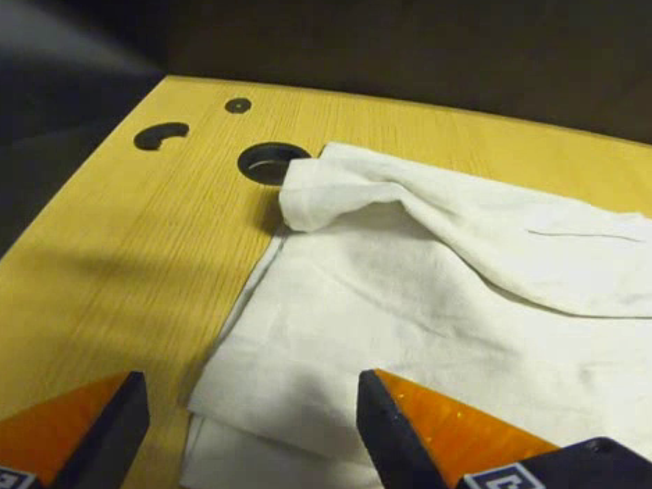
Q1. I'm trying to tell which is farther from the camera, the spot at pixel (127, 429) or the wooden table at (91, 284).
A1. the wooden table at (91, 284)

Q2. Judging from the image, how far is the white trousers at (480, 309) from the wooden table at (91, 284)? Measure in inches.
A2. 7.9 in

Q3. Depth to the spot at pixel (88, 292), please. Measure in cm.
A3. 20.4 cm

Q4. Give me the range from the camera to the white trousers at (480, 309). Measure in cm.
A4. 21.7 cm

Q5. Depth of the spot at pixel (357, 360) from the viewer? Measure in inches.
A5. 7.6 in

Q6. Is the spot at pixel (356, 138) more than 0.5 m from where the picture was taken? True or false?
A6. false

